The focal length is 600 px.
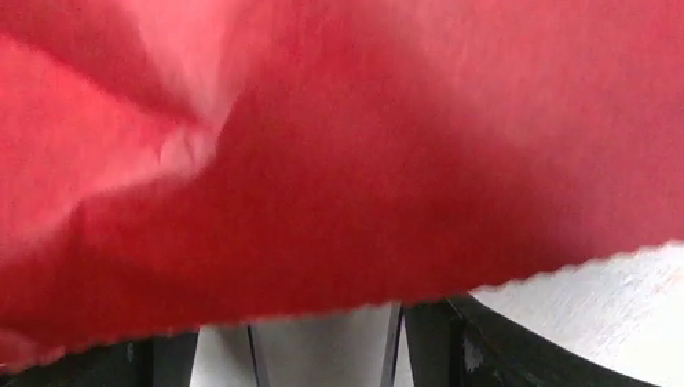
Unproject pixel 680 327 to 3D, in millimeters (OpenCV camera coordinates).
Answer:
(90, 36, 161)

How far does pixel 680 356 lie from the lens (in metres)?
0.163

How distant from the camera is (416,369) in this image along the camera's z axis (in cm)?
13.2

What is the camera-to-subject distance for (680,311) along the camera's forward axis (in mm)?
161

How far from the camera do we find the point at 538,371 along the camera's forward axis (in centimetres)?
8.0

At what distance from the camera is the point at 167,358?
109 mm

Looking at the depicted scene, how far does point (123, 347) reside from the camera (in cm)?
8.8

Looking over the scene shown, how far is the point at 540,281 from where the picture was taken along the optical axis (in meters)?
0.156

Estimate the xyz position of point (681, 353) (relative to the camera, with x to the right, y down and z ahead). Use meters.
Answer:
(0.091, 0.043, 0.163)

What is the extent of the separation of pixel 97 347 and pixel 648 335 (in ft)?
0.461

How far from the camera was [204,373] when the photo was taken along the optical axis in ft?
0.512

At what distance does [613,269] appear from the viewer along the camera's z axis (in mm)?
157

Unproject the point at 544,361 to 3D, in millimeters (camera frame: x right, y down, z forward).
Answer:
(28, 24, 84)
